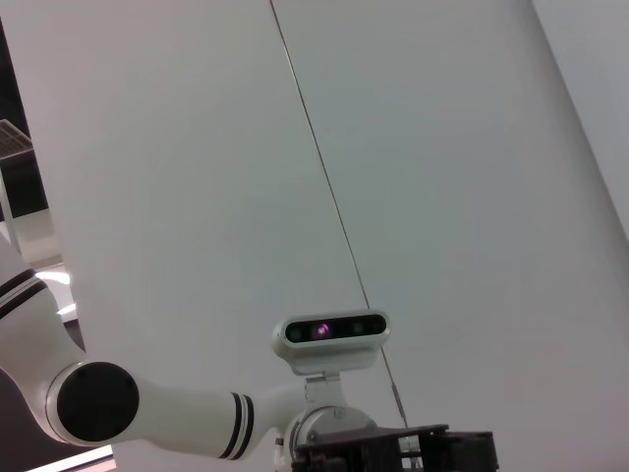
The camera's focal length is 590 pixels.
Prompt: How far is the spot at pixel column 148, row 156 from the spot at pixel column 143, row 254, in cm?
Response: 14 cm

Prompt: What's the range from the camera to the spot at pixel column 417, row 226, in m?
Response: 0.86 m

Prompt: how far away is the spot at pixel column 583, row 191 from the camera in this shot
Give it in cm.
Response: 86 cm

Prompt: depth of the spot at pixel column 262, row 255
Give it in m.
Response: 0.86 m

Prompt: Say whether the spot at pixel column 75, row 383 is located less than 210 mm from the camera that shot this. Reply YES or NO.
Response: NO

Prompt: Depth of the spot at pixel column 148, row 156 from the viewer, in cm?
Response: 87 cm

